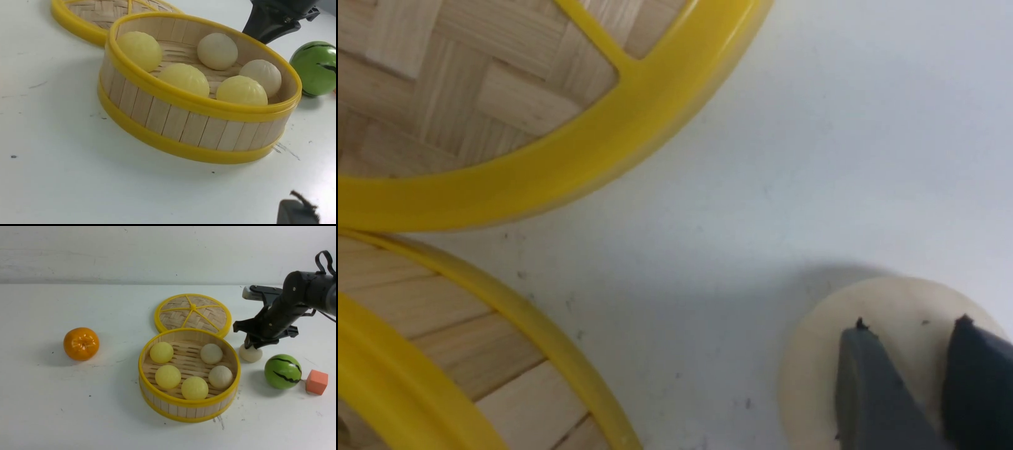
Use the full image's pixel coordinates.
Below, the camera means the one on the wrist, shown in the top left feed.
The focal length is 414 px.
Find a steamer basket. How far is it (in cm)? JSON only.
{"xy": [198, 106], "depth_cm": 37.2}
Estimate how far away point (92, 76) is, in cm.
47.7
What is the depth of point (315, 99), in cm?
59.8
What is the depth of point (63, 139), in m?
0.374
